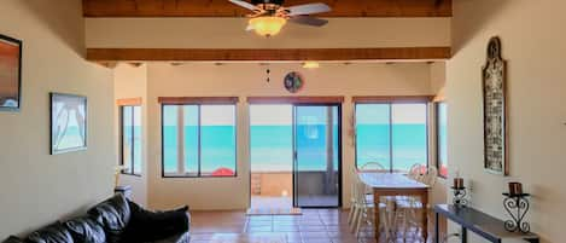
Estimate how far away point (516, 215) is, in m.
3.600
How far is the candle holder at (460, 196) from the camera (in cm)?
468.4
